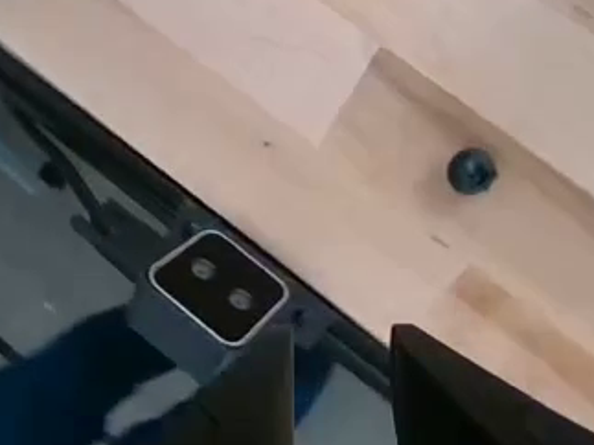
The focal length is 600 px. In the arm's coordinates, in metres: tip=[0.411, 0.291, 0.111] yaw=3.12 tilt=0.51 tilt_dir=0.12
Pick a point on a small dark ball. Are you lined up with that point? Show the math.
Small dark ball: pixel (473, 166)
Going straight down, the gripper lands at: (479, 188)
Gap right in the image ≈ -0.002 m
Gap up in the image ≈ 0.007 m
Image right, in the arm's axes = (cos(yaw), sin(yaw)) = (cos(3.12), sin(3.12)) = (-1.000, 0.022)
Image up, in the arm's axes = (-sin(yaw), cos(yaw)) = (-0.022, -1.000)
Move = gap right × image right + gap up × image up = -0.002 × (-1.000, 0.022) + 0.007 × (-0.022, -1.000) = (0.002, -0.007) m
New position = tip + move = (0.411, 0.291) + (0.002, -0.007) = (0.413, 0.284) m
Distance to move = √(0.002² + (-0.007)²) = 0.007 m
Lined up (within 0.02 m)? 0.007 < 0.02, so yes
